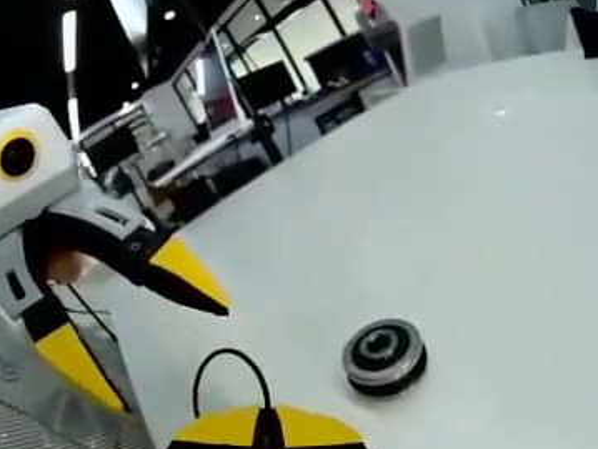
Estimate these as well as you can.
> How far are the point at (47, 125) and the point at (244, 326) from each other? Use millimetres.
203
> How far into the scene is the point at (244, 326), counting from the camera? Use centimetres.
26.9
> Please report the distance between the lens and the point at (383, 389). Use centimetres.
15.1
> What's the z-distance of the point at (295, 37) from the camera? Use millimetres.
3660
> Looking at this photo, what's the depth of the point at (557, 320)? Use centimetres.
14.2
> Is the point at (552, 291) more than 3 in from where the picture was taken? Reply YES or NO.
YES
